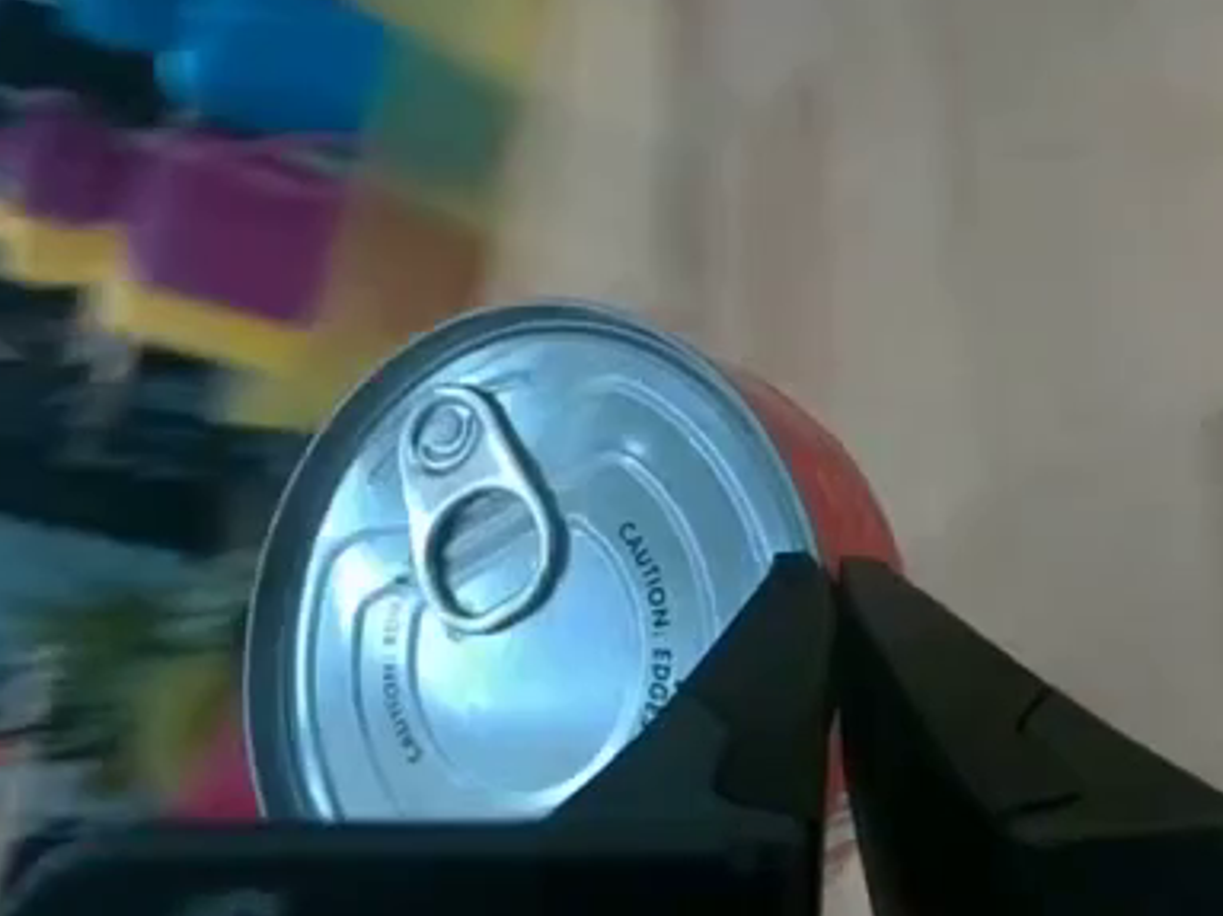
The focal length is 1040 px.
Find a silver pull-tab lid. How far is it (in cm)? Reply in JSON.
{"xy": [461, 448], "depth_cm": 13.7}
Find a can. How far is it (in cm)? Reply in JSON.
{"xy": [560, 480], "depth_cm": 13.2}
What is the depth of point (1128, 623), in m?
0.162
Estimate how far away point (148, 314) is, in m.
0.493
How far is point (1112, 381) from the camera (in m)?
0.176
